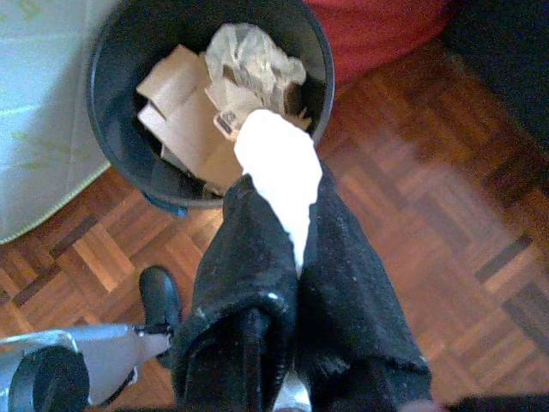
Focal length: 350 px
Check whether the distance from the camera to the spot at 58,228 is below 10in. no
How far away does the spot at 520,329 sit from the point where this was shot? about 25.2in
Work out how far the spot at 390,90 is from the camera's viewpoint. about 26.2in
What's the camera depth reading for the spot at 166,239? about 27.0in
Is the spot at 47,16 at a shallower depth than the spot at 185,51? yes
What's the distance to the spot at 503,258 from the camera position? about 25.4in
